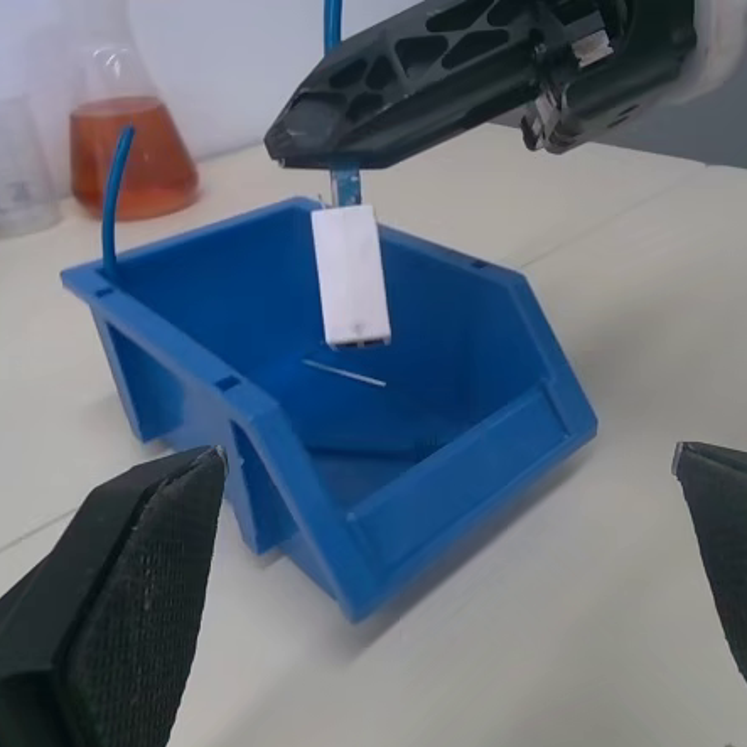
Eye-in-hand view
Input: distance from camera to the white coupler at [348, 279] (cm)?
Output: ~17.4 cm.
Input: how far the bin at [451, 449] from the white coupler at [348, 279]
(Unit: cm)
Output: ~6.7 cm.
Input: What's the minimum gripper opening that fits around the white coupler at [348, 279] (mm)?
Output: ~17 mm.
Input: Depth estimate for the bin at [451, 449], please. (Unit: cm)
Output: ~21.1 cm.
